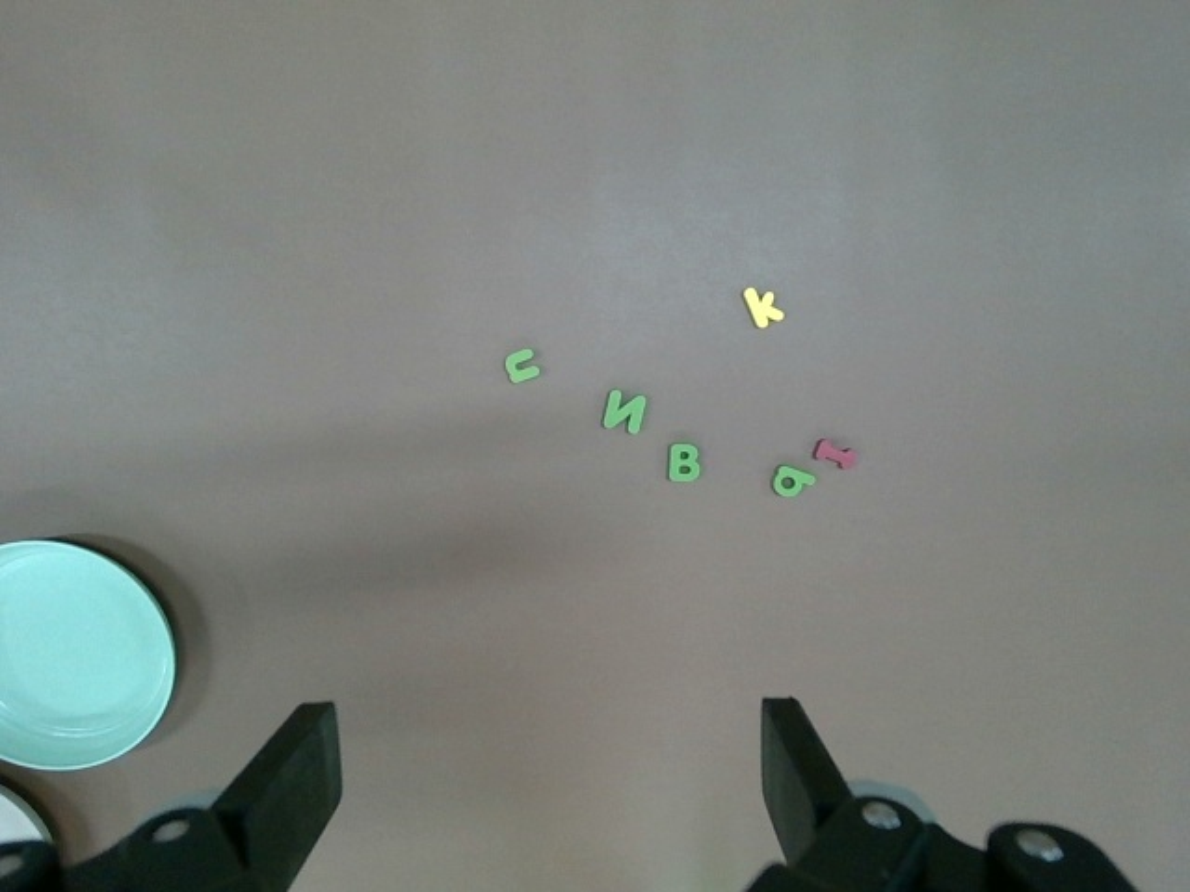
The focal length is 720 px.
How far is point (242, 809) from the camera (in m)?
0.113
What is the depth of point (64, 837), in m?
0.638
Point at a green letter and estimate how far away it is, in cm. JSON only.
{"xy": [618, 409], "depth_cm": 58.8}
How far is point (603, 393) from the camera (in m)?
0.588
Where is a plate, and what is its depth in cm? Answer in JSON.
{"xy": [88, 664], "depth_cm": 60.3}
